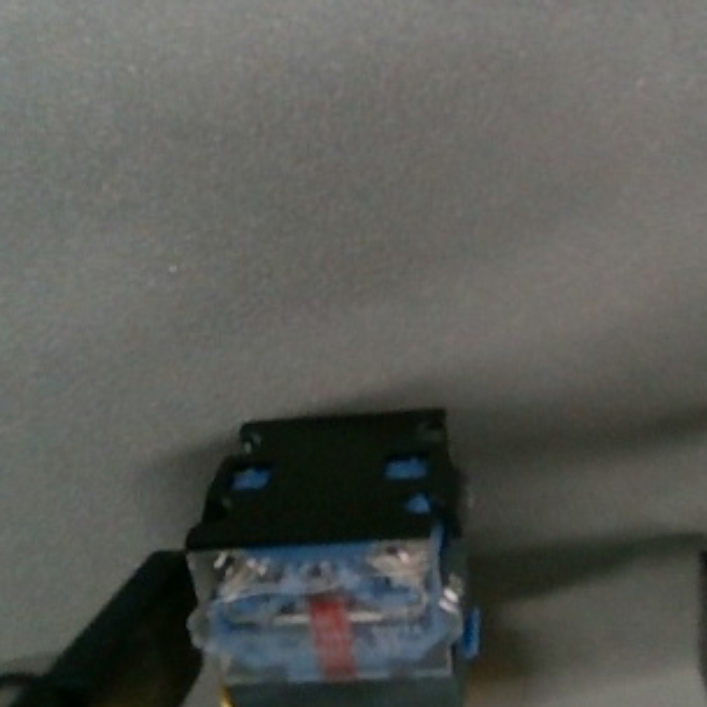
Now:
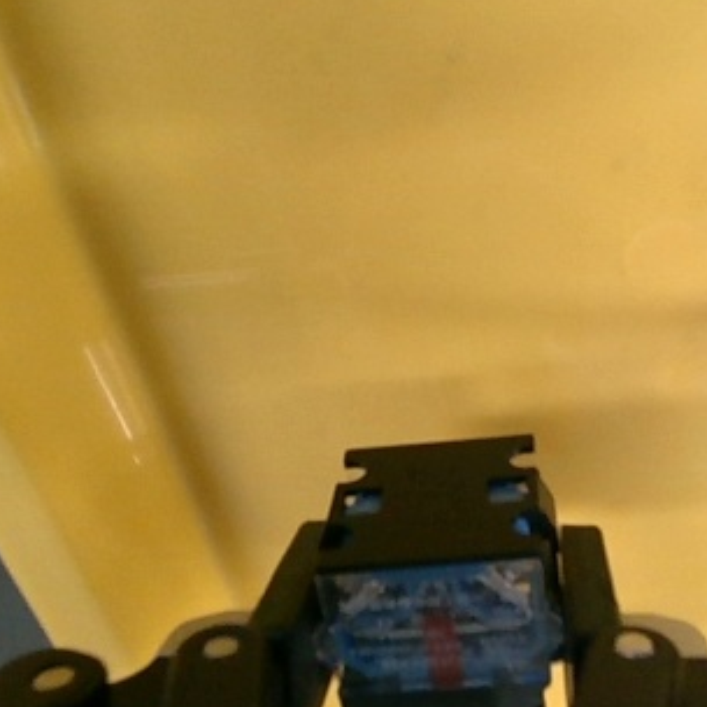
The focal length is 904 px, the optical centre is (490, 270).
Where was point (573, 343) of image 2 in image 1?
out of view
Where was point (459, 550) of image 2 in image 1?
moved
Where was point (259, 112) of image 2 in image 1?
out of view
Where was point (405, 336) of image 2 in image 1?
out of view
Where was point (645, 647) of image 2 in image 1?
on the gripper
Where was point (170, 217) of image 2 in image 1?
out of view
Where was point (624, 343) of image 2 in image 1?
out of view
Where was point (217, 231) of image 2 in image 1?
out of view
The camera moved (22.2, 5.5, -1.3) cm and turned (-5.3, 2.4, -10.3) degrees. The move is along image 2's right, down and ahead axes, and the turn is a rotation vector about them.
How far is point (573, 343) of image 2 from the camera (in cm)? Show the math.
In image 1: out of view, so can't triangulate
Estimated depth: about 18.0 cm
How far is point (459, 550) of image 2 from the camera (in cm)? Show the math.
In image 1: it moved, so can't triangulate
Estimated depth: about 12.3 cm
